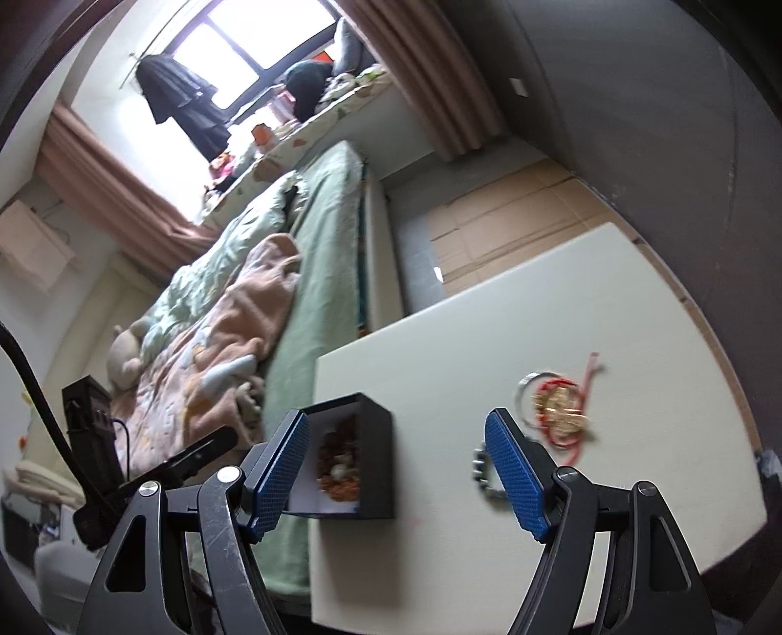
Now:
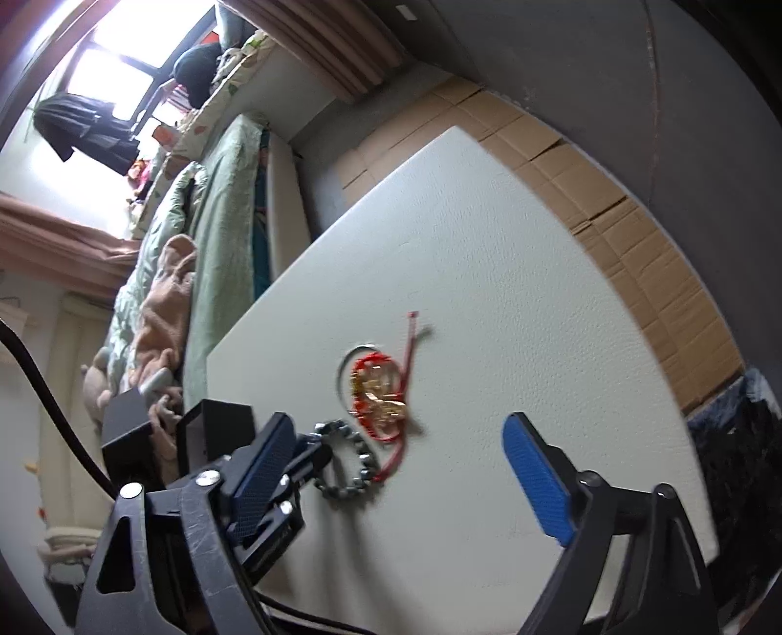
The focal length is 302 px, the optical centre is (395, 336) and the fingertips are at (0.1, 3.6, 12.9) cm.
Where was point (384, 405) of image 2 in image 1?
[569, 418]
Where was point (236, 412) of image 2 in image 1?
[383, 414]
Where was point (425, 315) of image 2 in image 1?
[602, 356]
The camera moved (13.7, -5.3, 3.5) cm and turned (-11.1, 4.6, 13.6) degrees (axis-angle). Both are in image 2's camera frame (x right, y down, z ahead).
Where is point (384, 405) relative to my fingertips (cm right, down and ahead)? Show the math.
Match in image 1: (569, 418)
Lens distortion: too large to triangulate
Estimated depth ~ 19.3 cm
Right of the camera = (x - centre x) * depth / focal length = (384 - 395) * 19.3 / 302 = -0.7 cm
Down from the camera = (y - centre y) * depth / focal length = (405 - 336) * 19.3 / 302 = 4.4 cm
From the fingertips = (right, down, depth) - fingertips = (-0.7, 4.4, 19.3) - (0.1, 3.6, 12.9) = (-0.8, 0.8, 6.4) cm
Between the fingers? no
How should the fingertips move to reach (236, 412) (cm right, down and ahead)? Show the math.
Match in image 1: (383, 414)
Lens distortion: too large to triangulate
Estimated depth ~ 27.0 cm
Right of the camera ~ -16.2 cm
Down from the camera ~ 7.8 cm
From the fingertips = (right, down, depth) - fingertips = (-16.2, 7.8, 27.0) - (0.1, 3.6, 12.9) = (-16.3, 4.2, 14.1) cm
Between the fingers? no
